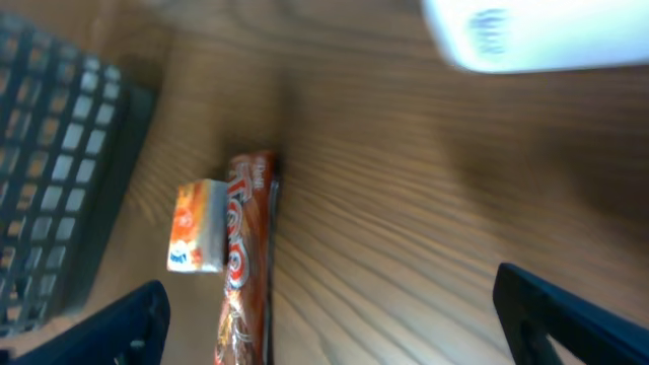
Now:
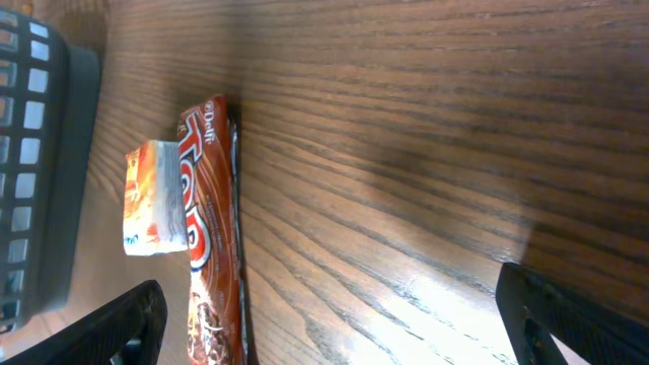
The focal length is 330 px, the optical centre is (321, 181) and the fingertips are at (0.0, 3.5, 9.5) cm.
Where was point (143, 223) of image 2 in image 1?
[191, 245]
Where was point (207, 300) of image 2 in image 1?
[242, 315]
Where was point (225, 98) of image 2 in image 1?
[273, 156]
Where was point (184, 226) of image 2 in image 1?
[223, 252]
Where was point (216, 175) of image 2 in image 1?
[260, 215]
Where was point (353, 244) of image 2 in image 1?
[367, 282]
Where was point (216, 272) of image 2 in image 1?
[251, 292]
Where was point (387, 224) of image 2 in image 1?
[397, 268]
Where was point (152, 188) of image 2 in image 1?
[202, 217]
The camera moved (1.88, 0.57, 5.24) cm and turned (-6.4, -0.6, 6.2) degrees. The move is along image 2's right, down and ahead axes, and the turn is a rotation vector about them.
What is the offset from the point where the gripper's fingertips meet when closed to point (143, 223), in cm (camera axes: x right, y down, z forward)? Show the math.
Same point in image 1: (191, 245)
Lens distortion: small
Corrected for the turn = (191, 245) rotated by (6.4, 0.6, -6.2) degrees = (203, 220)
Disparity in x = 203 − 143 = 60 px
Pixels from centre = 203 − 321 = -118 px
Depth = (focal length × move right − pixels from centre × move ahead) / disparity = (330 × 1.88 − (-118) × 5.24) / 60 = (620.4 − (-618.32)) / 60 = 1238.72 / 60 = 20.6 cm
Right of the camera = (x − centre x) × depth / focal length = (143 − 321) × 20.6 / 330 = -11.1 cm
Down from the camera = (y − centre y) × depth / focal length = (223 − 181) × 20.6 / 330 = 2.6 cm
From the fingertips = (right, down, depth) − fingertips = (-11.1, 2.6, 20.6) − (0.0, 3.5, 9.5) = (-11.1, -0.9, 11.1) cm
Between the fingers? no
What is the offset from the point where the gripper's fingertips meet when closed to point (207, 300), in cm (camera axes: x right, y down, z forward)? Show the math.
Same point in image 1: (242, 315)
Lens distortion: small
Corrected for the turn = (242, 315) rotated by (6.4, 0.6, -6.2) degrees = (261, 281)
Disparity in x = 261 − 207 = 54 px
Pixels from centre = 261 − 321 = -60 px
Depth = (focal length × move right − pixels from centre × move ahead) / disparity = (330 × 1.88 − (-60) × 5.24) / 54 = (620.4 − (-314.4)) / 54 = 934.8 / 54 = 17.3 cm
Right of the camera = (x − centre x) × depth / focal length = (207 − 321) × 17.3 / 330 = -6.0 cm
Down from the camera = (y − centre y) × depth / focal length = (300 − 181) × 17.3 / 330 = 6.2 cm
From the fingertips = (right, down, depth) − fingertips = (-6.0, 6.2, 17.3) − (0.0, 3.5, 9.5) = (-6.0, 2.7, 7.8) cm
Between the fingers? no
